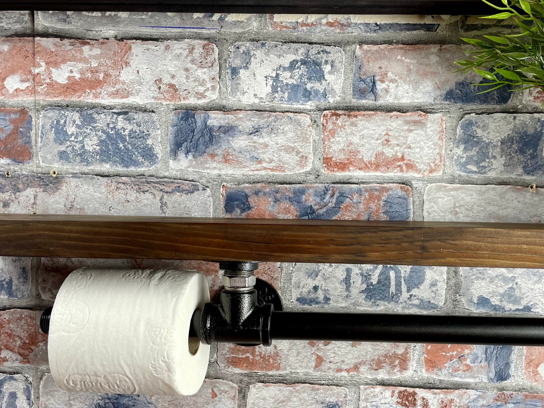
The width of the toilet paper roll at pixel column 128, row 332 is four inches.
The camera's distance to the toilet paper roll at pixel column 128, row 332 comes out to sixteen inches.
